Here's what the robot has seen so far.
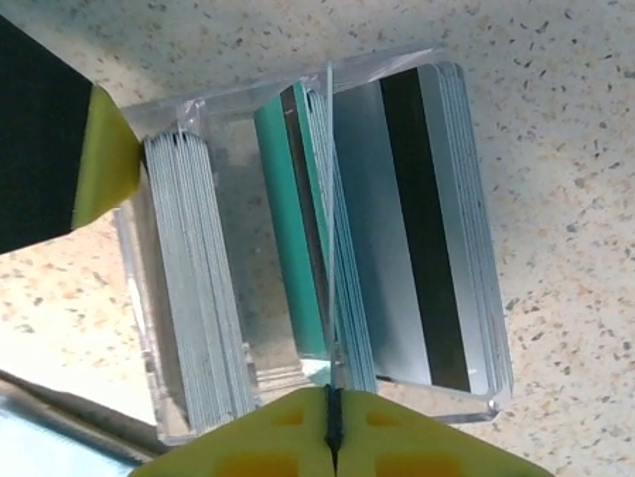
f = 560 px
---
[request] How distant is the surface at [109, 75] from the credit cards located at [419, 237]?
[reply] 13 cm.
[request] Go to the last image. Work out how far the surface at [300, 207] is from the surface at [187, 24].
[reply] 10 cm.
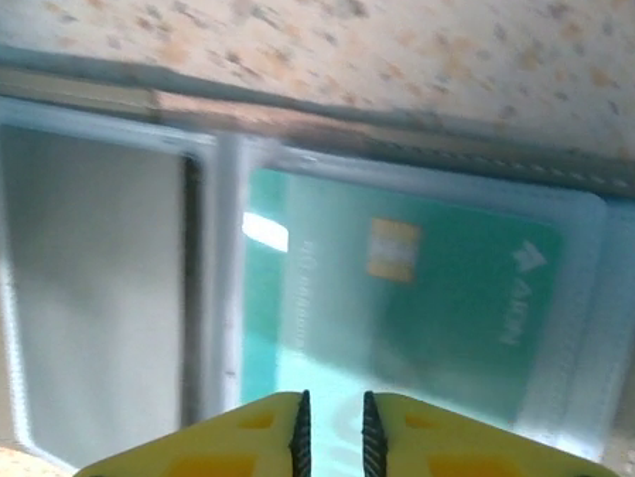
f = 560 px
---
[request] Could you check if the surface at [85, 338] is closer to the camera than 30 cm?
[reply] Yes.
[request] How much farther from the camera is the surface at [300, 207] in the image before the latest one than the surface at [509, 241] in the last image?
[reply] 6 cm.
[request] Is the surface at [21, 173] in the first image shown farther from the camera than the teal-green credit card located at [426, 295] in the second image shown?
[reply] Yes.
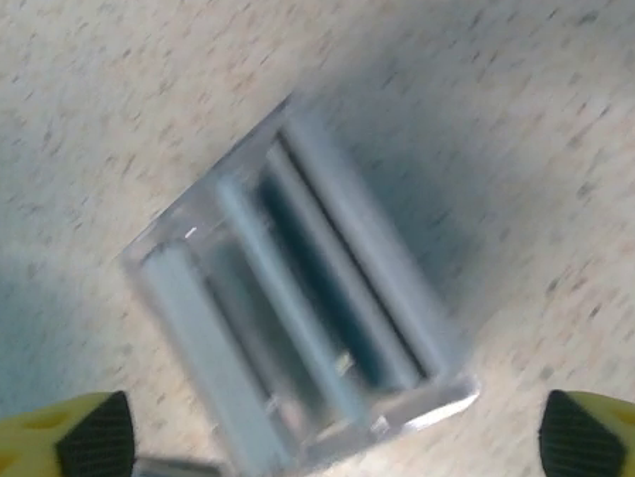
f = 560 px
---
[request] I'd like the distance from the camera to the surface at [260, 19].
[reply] 24 cm.
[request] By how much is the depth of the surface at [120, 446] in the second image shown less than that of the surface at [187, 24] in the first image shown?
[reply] 5 cm.
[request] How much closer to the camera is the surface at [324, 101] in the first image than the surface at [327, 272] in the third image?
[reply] 3 cm.
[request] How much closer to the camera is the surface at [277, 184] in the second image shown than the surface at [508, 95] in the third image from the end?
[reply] 10 cm.
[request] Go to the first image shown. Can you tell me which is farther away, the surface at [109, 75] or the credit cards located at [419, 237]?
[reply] The surface at [109, 75].
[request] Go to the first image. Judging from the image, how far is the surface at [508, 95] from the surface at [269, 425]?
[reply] 17 cm.
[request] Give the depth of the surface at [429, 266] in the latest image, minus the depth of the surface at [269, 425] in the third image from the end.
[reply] 14 cm.
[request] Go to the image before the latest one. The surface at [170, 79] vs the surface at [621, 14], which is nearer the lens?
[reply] The surface at [621, 14].
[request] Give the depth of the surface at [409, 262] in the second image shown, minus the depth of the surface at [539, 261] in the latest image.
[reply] -11 cm.
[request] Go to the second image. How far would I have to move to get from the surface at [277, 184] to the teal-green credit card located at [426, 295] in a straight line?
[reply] 3 cm.
